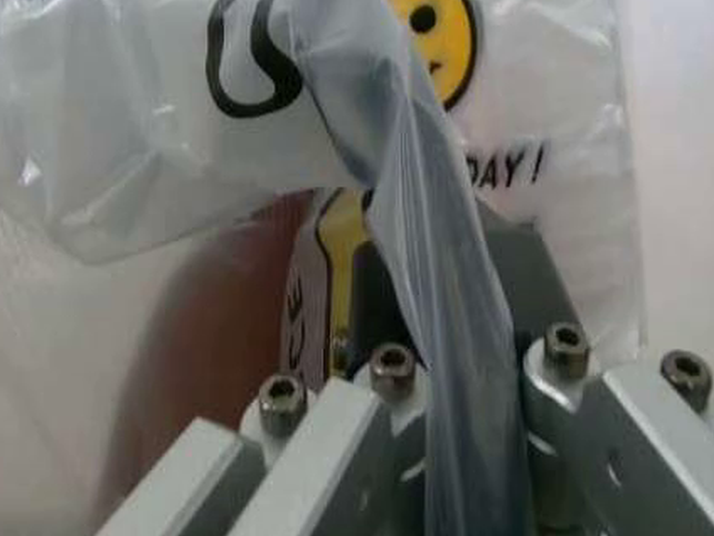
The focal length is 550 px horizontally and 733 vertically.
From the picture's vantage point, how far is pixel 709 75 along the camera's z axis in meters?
0.322

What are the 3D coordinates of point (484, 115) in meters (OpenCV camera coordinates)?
(0.082, -0.074, 0.346)

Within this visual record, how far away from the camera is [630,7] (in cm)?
32.6

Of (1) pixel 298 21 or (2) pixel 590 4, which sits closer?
(1) pixel 298 21

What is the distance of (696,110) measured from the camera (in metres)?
0.328

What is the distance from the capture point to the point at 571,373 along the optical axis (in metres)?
0.091

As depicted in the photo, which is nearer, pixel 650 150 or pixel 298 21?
pixel 298 21

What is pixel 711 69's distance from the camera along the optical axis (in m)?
0.321

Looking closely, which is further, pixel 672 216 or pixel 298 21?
pixel 672 216

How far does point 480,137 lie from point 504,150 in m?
0.017

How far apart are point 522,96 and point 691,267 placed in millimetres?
141

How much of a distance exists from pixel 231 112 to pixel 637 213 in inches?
12.71

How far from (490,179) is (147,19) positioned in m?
0.275

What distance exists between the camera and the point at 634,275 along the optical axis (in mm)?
358

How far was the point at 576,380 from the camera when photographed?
0.091 m

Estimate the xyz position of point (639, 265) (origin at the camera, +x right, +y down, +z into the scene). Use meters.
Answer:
(0.188, -0.001, 0.357)

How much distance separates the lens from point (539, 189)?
0.347 meters

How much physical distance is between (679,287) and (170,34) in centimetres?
35.5

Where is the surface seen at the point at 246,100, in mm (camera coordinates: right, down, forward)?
(-21, -24, 102)

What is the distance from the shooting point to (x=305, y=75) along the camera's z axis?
93mm
